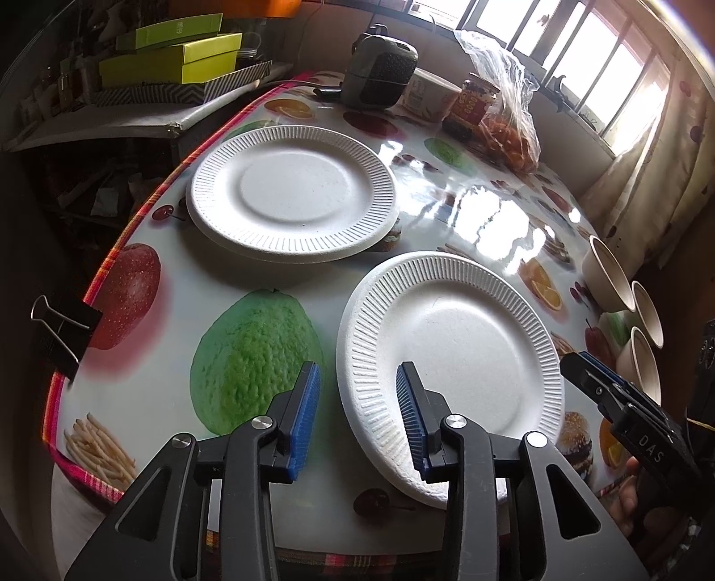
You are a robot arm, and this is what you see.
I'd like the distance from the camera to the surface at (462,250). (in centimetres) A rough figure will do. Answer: I'd estimate 23 centimetres.
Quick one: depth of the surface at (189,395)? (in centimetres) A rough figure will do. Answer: It's 12 centimetres away.
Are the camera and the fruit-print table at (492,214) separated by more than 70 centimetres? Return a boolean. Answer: False
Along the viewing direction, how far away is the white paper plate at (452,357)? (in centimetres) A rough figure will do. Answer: It's roughly 17 centimetres from the lens.
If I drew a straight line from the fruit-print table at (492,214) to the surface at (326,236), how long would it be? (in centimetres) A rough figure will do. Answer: ~22 centimetres
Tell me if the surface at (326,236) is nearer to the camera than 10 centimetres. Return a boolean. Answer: False
